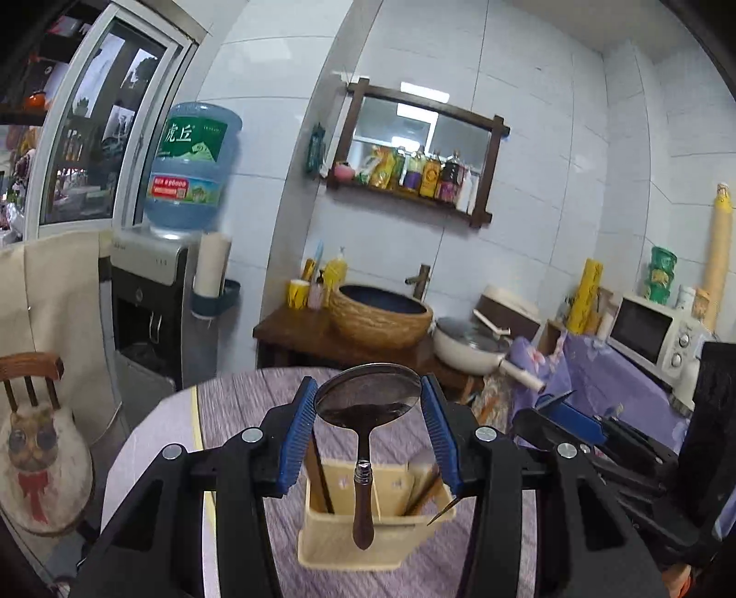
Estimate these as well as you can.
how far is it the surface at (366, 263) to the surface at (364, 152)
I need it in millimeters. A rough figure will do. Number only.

510

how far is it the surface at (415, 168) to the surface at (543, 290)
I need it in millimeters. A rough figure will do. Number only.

862

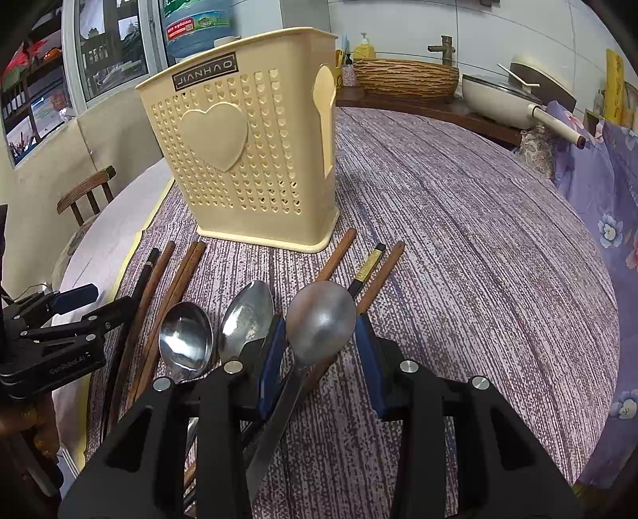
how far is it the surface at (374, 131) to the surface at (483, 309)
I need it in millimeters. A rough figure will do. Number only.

357

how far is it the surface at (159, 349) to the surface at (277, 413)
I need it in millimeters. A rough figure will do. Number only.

94

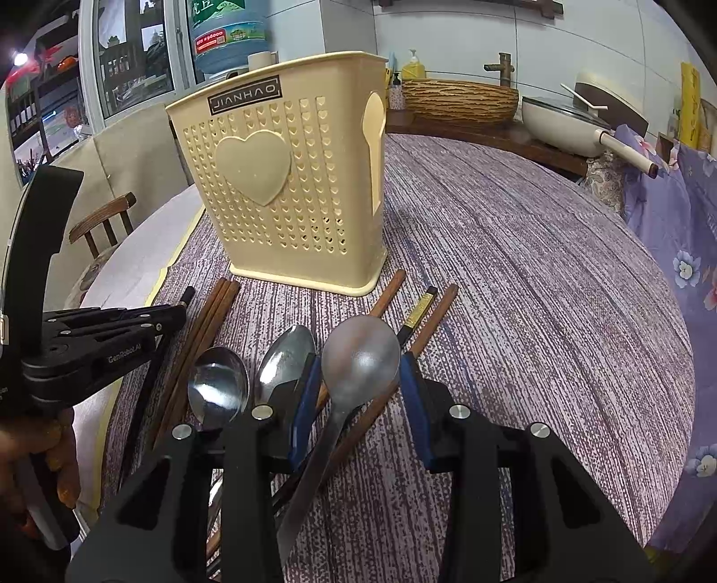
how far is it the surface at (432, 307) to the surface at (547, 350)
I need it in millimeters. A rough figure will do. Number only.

85

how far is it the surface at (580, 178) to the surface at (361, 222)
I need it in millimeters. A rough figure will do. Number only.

714

